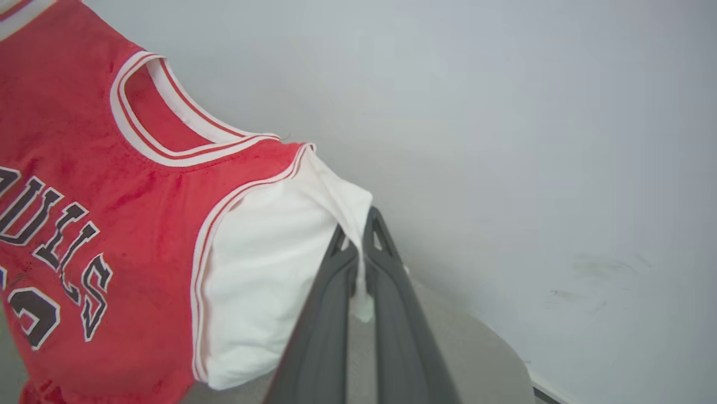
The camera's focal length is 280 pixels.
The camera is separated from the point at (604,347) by 55.4 centimetres.
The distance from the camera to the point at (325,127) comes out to 50.8 centimetres.
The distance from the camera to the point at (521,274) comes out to 52.8 centimetres.
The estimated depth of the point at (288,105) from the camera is 51.3 centimetres.
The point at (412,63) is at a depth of 38.2 centimetres.
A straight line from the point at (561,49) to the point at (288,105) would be 42.2 centimetres long.
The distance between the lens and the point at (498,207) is 46.3 centimetres.
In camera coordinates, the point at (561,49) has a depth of 30.7 centimetres.
